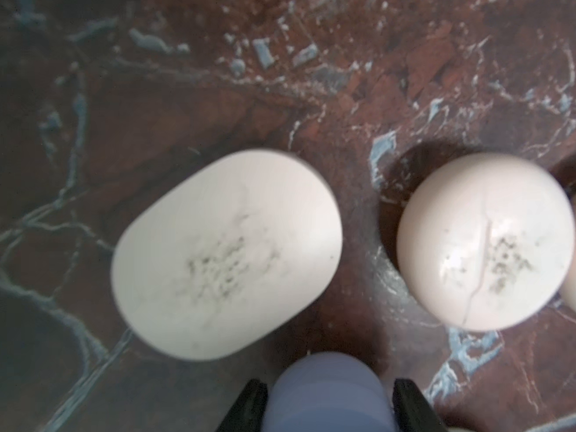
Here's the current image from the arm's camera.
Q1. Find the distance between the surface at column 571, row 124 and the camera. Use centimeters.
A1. The depth is 8.2cm.

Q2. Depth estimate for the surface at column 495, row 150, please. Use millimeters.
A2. Maybe 85mm.

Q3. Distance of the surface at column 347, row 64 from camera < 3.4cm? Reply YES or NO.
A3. NO

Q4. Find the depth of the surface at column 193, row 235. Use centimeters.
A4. 7.1cm from the camera.

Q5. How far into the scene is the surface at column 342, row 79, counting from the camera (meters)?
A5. 0.086m or so.

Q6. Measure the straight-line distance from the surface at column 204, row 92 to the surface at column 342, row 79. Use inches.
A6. About 1.6in, straight-line.

